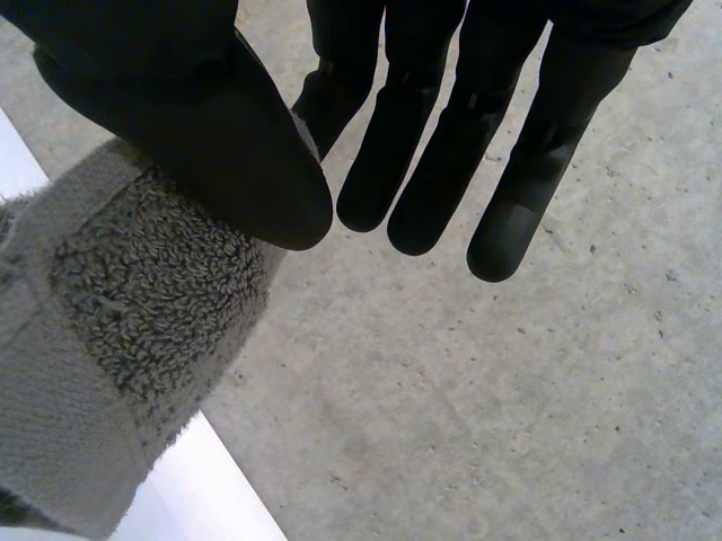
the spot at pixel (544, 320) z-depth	0.62 m.
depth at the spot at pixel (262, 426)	0.65 m.
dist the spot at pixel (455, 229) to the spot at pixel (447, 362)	0.19 m.
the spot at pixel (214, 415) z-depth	0.66 m.
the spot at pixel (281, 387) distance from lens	0.65 m.
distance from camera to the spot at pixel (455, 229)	0.64 m.
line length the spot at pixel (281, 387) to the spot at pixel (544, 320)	0.39 m.
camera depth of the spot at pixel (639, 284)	0.61 m.
